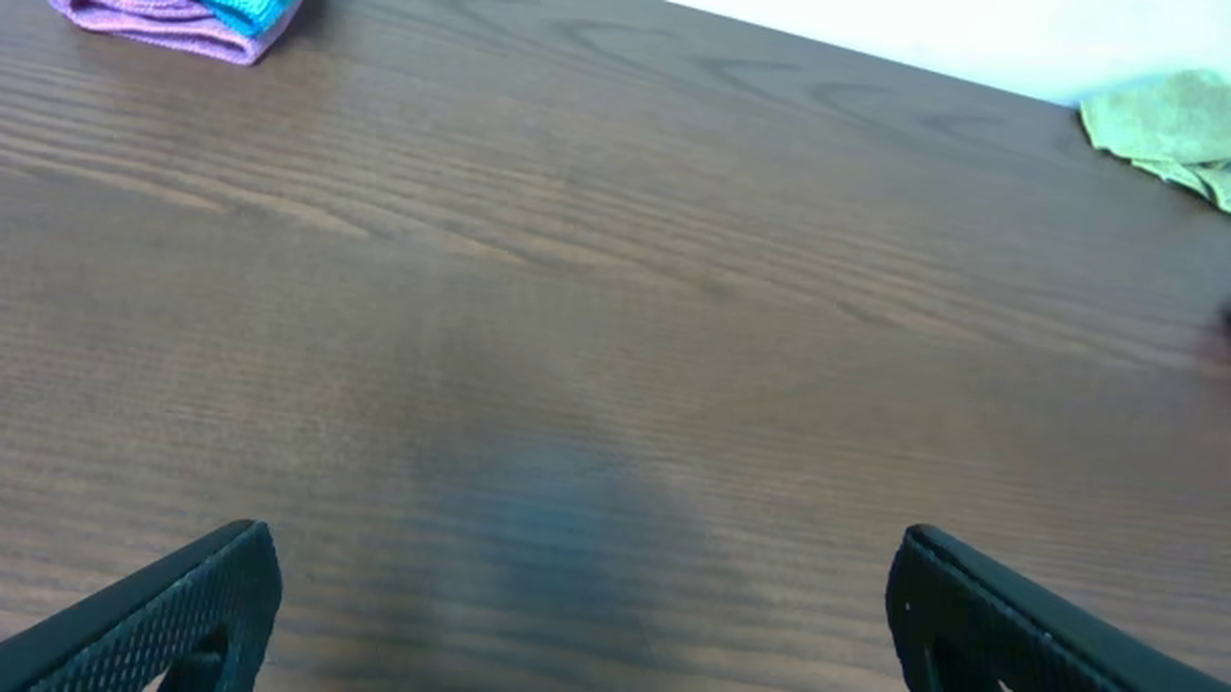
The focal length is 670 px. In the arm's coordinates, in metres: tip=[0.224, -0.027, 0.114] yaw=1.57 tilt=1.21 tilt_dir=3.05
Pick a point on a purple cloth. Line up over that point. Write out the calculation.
Purple cloth: pixel (109, 1)
Going straight down, the gripper lands: below the picture
Gap right in the picture ≈ -0.224 m
Gap up in the picture ≈ 0.310 m
Picture right, in the arm's axes = (cos(yaw), sin(yaw)) = (cos(1.57), sin(1.57)) = (0.001, 1.000)
Picture up, in the arm's axes = (-sin(yaw), cos(yaw)) = (-1.000, 0.001)
Move = gap right · picture right + gap up · picture up = -0.224 · (0.001, 1.000) + 0.310 · (-1.000, 0.001) = (-0.310, -0.224) m
New position = tip + move = (0.224, -0.027) + (-0.310, -0.224) = (-0.086, -0.251) m
Distance to move = √((-0.310)² + (-0.224)²) = 0.382 m
Lined up before the move (within 0.02 m)? 0.382 ≥ 0.02, so no
